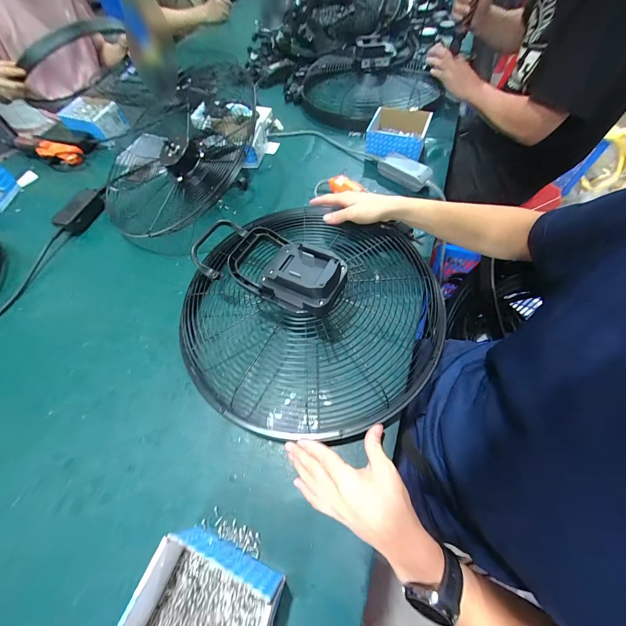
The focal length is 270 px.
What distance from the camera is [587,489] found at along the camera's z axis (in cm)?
17.9

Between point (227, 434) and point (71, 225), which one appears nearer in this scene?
point (227, 434)

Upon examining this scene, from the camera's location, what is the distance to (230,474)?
36.5cm

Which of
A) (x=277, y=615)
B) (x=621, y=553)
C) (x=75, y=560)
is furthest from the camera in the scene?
(x=75, y=560)

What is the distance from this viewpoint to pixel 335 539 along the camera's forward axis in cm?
32.6

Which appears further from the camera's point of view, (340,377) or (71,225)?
(71,225)

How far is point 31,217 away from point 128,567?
2.568 feet

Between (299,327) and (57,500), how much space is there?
0.41m

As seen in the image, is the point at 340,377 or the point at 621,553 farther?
the point at 340,377

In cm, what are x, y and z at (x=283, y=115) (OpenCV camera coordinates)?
(-8.5, -57.5, 78.3)

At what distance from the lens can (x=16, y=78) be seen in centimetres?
77.0

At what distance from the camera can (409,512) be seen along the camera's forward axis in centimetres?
28.2

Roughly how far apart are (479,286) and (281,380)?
869 mm

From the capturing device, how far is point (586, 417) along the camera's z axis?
19.2cm

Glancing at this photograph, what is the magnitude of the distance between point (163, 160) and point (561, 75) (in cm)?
85.1

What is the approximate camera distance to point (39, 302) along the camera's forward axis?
1.749ft

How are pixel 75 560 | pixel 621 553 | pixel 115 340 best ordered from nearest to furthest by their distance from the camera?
pixel 621 553, pixel 75 560, pixel 115 340

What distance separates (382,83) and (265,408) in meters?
0.93

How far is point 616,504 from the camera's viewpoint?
16.2 centimetres

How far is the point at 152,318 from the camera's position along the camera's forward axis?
1.662 ft

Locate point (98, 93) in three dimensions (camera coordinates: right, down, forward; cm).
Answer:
(-61.6, -62.9, 77.0)

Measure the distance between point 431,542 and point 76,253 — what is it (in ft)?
2.66

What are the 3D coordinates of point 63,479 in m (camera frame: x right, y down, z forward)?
(-0.351, 0.235, 0.378)
